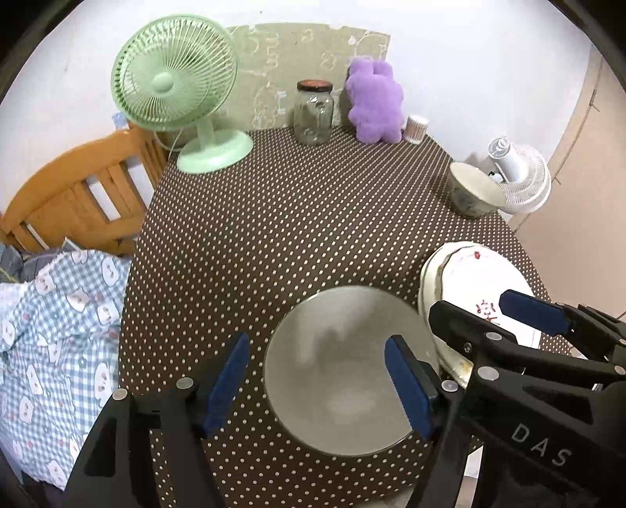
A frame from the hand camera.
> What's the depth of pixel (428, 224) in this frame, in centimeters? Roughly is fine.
36 centimetres
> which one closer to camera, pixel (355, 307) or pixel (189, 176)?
pixel (355, 307)
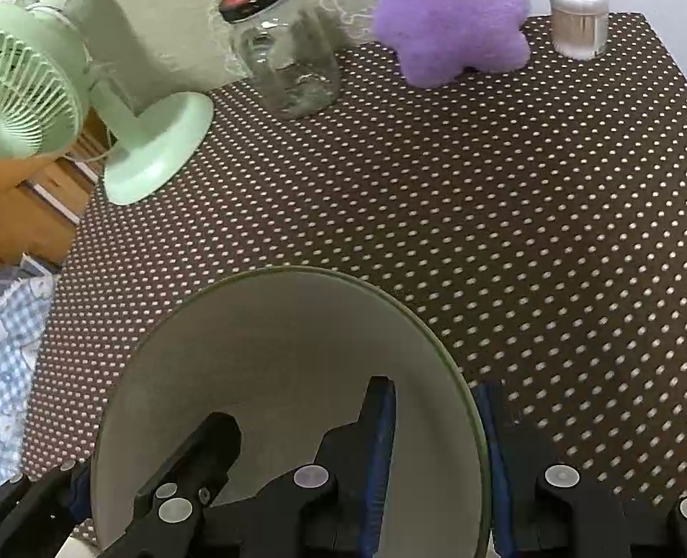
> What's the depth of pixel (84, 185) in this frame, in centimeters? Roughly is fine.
69 centimetres
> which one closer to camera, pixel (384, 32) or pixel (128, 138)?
pixel (384, 32)
